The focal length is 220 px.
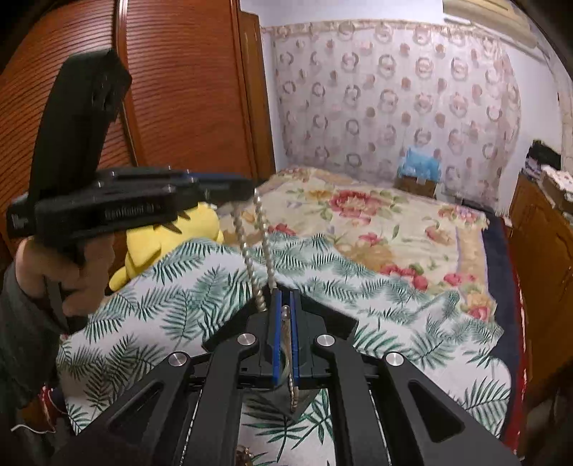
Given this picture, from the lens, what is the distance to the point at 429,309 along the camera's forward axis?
47.0cm

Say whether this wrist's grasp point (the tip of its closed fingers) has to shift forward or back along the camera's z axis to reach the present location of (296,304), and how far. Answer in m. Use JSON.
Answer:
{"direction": "back", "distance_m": 0.022}

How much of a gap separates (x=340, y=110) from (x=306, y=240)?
153.6 centimetres

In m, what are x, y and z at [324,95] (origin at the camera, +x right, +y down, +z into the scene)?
(0.358, -1.336, 1.672)

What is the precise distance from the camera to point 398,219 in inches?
37.78

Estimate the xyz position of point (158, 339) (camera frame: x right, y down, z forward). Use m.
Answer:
(-0.199, 0.153, 0.279)

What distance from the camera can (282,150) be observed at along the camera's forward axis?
2255 millimetres

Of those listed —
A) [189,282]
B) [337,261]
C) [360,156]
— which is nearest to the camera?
[189,282]

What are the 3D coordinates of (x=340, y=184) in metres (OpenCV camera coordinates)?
(0.336, -0.353, 1.290)

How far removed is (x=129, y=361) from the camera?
0.794 ft

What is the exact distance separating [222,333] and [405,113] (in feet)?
6.483

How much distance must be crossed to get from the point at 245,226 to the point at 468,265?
970 mm

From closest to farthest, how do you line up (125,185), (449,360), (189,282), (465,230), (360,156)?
(125,185)
(449,360)
(189,282)
(465,230)
(360,156)

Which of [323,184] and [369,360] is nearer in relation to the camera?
[369,360]

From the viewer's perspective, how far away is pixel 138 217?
0.082 meters

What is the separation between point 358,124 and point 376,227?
1.264 m

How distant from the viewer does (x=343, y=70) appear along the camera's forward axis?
1.439m

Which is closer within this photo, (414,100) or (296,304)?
(296,304)

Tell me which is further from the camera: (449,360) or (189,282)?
(189,282)

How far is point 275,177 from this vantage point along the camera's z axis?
136.9 cm

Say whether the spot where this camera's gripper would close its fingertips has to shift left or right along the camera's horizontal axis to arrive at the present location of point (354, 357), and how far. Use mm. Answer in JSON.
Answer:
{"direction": "right", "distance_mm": 24}

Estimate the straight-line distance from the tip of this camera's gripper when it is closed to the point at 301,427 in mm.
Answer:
173

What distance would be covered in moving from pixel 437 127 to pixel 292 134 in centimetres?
141.9

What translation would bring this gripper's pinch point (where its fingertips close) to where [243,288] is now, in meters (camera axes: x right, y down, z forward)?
(-0.069, 0.040, 0.223)

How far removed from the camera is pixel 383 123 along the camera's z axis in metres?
1.566

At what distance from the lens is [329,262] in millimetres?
757

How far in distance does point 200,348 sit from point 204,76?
115.8 centimetres
